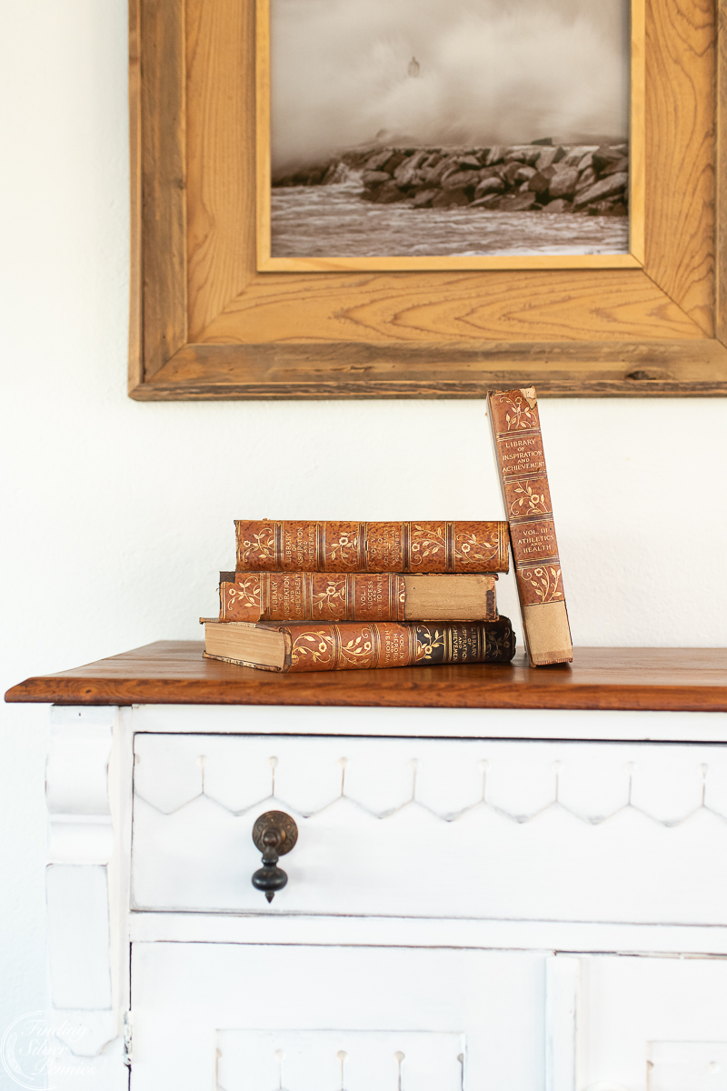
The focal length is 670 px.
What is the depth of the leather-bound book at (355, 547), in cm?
69.8
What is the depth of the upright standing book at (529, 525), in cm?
67.8
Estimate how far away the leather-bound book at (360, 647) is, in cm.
66.6
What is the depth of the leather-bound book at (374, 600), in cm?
68.0
